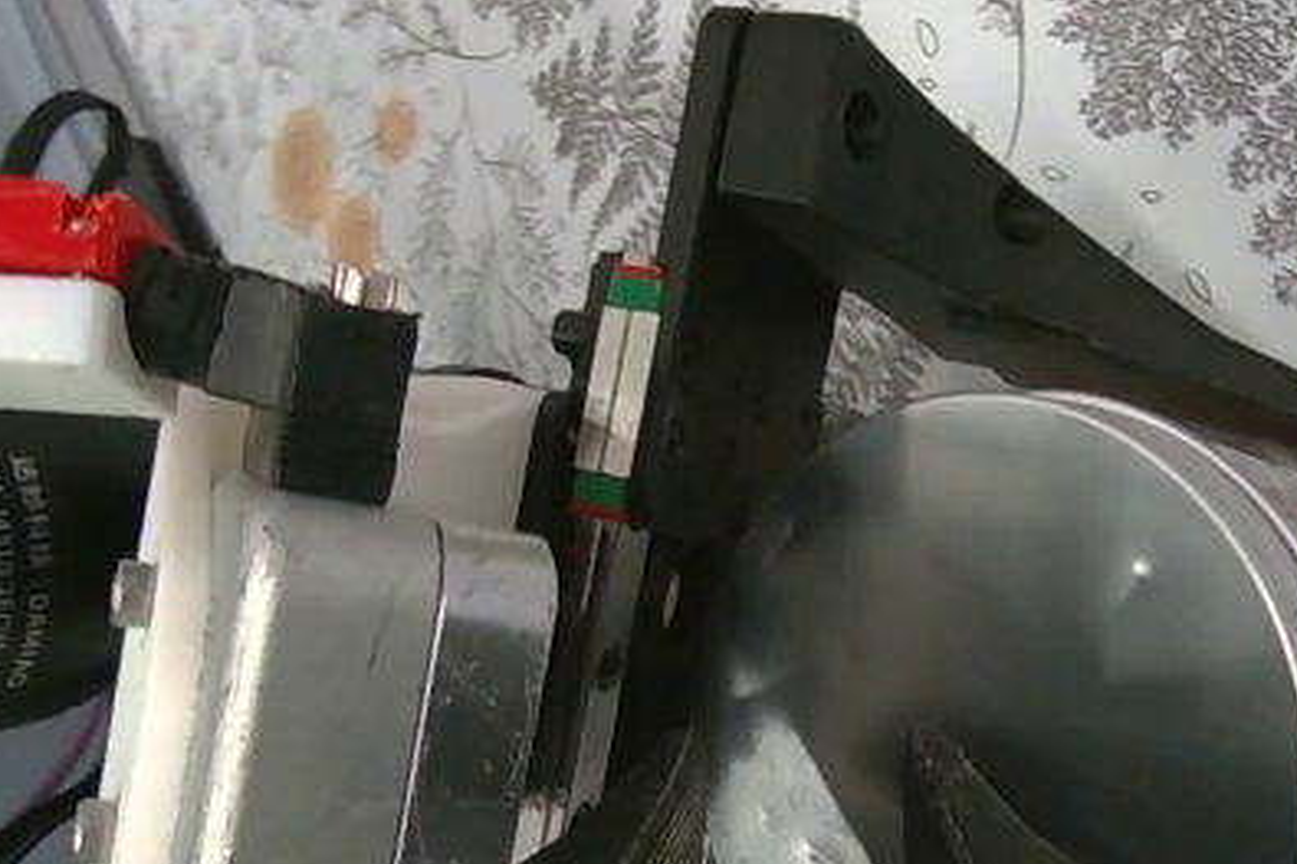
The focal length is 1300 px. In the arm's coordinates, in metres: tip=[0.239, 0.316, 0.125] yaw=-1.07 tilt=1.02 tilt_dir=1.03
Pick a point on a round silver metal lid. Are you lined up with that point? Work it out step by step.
Round silver metal lid: pixel (1006, 573)
Going straight down, the gripper lands at: (803, 755)
Offset right in the picture ~ 0.020 m
Offset up in the picture ~ 0.022 m
Picture right, in the arm's axes = (cos(yaw), sin(yaw)) = (cos(-1.07), sin(-1.07)) = (0.480, -0.877)
Picture up, in the arm's axes = (-sin(yaw), cos(yaw)) = (0.877, 0.480)
Move = offset right * picture right + offset up * picture up = 0.020 * (0.480, -0.877) + 0.022 * (0.877, 0.480) = (0.029, -0.007) m
Goal = tip + move = (0.239, 0.316) + (0.029, -0.007) = (0.268, 0.309) m
Distance to move = sqrt(0.029**2 + (-0.007)**2) = 0.030 m
Lined up (within 0.02 m)? 0.030 >= 0.02, so no
